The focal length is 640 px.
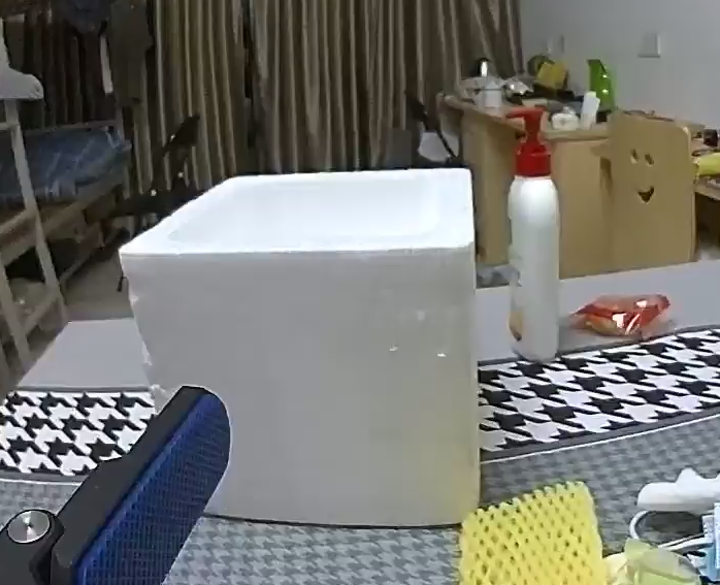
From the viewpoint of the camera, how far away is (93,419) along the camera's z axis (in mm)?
455

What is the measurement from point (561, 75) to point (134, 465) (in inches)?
125.97

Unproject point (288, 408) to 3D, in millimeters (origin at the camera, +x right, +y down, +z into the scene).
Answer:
(-36, 57, 310)

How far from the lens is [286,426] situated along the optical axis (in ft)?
1.032

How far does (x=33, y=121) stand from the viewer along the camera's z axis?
3649mm

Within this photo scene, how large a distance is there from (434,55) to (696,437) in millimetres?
3702

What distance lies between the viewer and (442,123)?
3.677 m

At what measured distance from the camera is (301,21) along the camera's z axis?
3.585 metres

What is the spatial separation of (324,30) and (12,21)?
2.108 metres

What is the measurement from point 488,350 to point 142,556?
46.0 cm

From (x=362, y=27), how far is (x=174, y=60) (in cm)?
118.5

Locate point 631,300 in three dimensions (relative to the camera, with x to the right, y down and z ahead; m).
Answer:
(0.234, 0.011, 0.518)

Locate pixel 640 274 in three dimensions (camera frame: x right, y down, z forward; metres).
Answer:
(0.302, -0.014, 0.644)

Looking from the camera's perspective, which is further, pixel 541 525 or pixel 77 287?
pixel 77 287

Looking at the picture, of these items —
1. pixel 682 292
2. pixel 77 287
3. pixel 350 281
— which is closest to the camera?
pixel 350 281

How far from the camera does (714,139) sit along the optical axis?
139.6cm

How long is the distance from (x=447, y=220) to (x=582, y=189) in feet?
5.636

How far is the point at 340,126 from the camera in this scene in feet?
12.518

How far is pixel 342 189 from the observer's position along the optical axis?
433mm

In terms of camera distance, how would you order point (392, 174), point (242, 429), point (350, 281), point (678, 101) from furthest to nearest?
1. point (678, 101)
2. point (392, 174)
3. point (242, 429)
4. point (350, 281)

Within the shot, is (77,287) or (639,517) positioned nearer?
(639,517)

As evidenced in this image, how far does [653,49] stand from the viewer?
212.4 cm

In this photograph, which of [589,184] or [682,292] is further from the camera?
[589,184]
